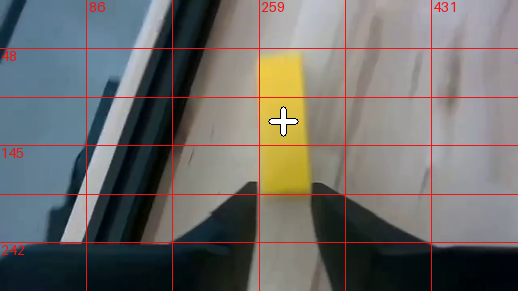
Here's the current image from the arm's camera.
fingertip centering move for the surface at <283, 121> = Left 0.1 centimetres, up 3.0 centimetres.
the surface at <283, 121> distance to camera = 10.2 centimetres.
